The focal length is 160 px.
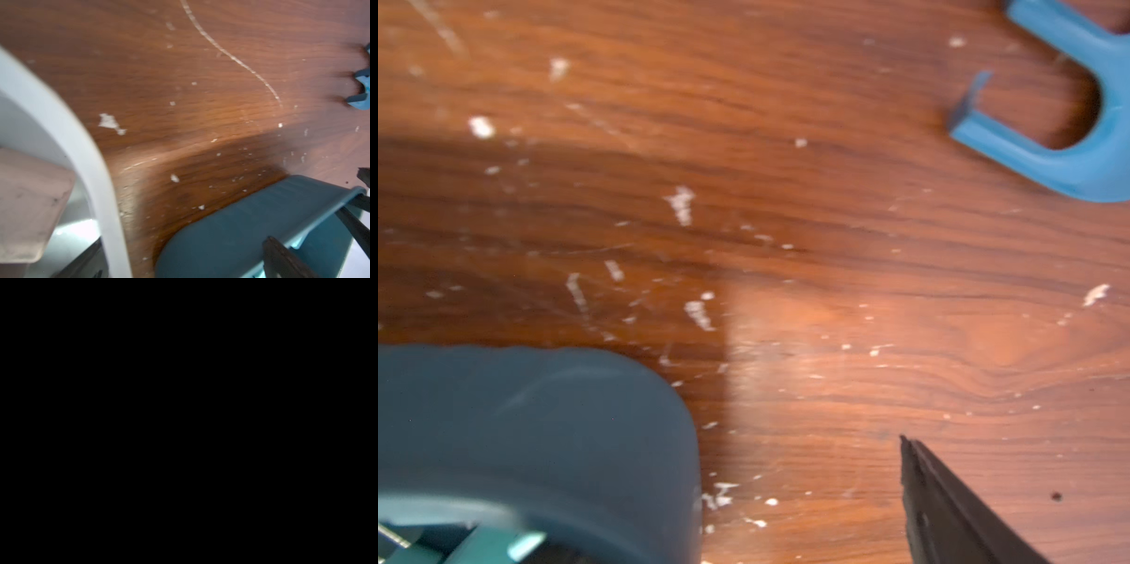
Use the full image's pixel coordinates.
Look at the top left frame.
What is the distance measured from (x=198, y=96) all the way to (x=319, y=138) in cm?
22.7

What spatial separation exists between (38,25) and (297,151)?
0.889 ft

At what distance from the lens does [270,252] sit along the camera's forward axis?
8.2 centimetres

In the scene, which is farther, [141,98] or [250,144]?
[250,144]

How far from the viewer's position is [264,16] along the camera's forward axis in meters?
0.136

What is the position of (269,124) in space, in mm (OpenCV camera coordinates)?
(92, -15, 171)

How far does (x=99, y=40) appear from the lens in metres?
0.087

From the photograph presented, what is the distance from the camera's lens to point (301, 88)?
0.184m

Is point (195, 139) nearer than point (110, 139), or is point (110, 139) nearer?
point (110, 139)

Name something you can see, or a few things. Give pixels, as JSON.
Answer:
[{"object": "teal tray", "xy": [227, 228]}]

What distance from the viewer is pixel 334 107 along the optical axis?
0.235m

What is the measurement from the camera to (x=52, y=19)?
0.076 metres

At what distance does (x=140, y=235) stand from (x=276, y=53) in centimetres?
19.9

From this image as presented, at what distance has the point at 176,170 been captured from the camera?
0.423 ft

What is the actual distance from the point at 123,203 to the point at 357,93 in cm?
38.1

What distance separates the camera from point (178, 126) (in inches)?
4.76

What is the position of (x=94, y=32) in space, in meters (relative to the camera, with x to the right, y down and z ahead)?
(-0.048, -0.052, 0.085)

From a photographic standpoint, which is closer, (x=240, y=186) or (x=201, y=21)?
(x=201, y=21)
